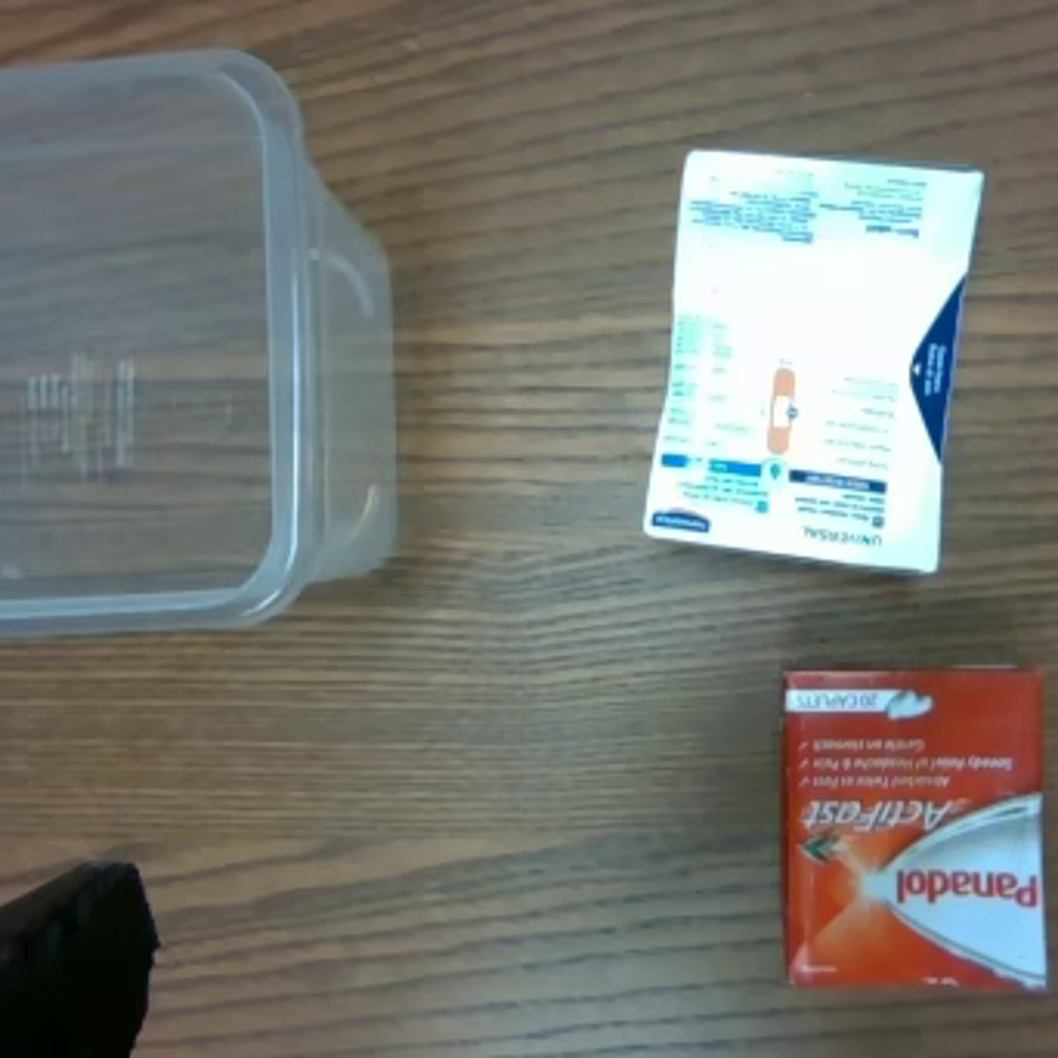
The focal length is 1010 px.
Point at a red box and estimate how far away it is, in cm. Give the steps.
Position in the image: (914, 744)
Edge pixels: (914, 672), (914, 982)
Size in the image = 982 - 672 = 310 px
Real size ≈ 8.4 cm
Depth = focal length · real size / size in the image = 1010 · 8.4 / 310 = 27.4 cm
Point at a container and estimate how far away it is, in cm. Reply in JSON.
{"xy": [13, 283], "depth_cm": 34.2}
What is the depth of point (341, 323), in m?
0.27
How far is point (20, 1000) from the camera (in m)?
0.08
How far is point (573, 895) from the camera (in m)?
0.32
